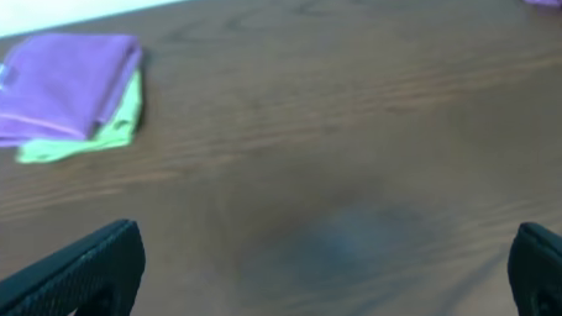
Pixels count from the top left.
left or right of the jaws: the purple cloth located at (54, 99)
left
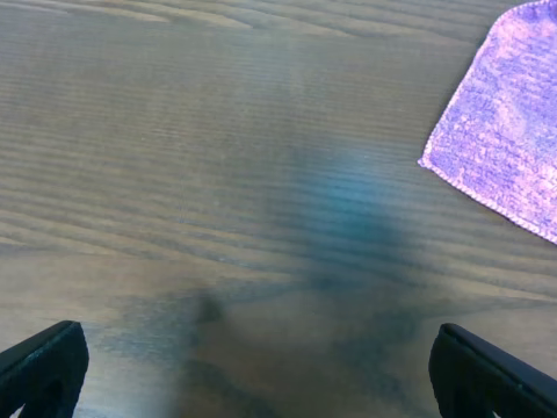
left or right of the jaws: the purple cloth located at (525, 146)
right
